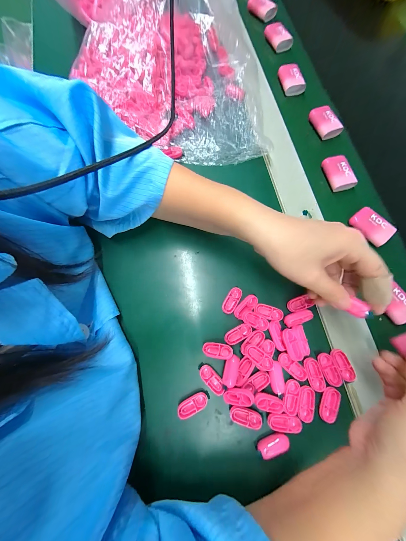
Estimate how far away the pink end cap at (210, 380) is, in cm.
22.0
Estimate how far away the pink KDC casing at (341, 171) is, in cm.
28.3
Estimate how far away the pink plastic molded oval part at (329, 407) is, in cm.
20.7
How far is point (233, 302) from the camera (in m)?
0.237
